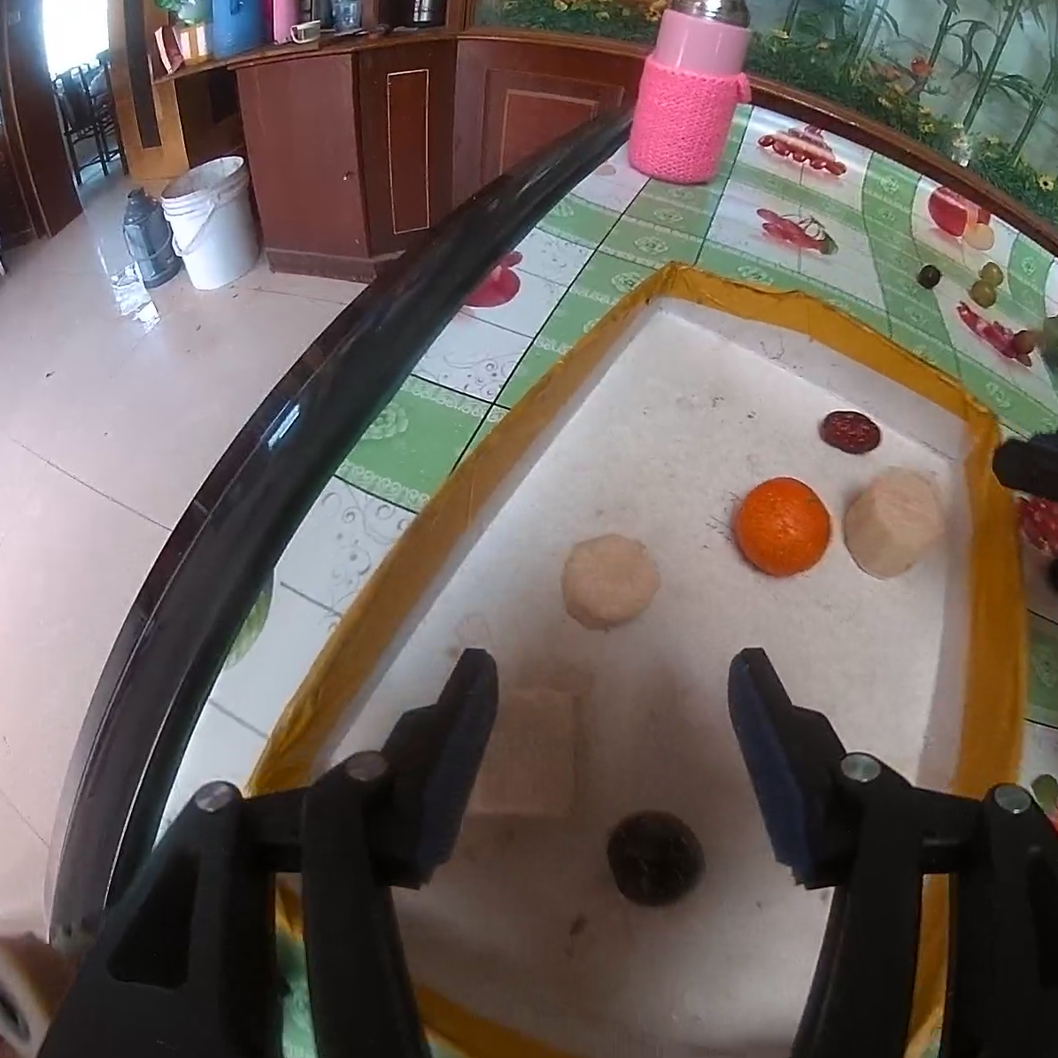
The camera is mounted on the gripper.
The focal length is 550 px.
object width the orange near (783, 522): 1.3 in
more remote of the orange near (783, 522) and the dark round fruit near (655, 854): The orange
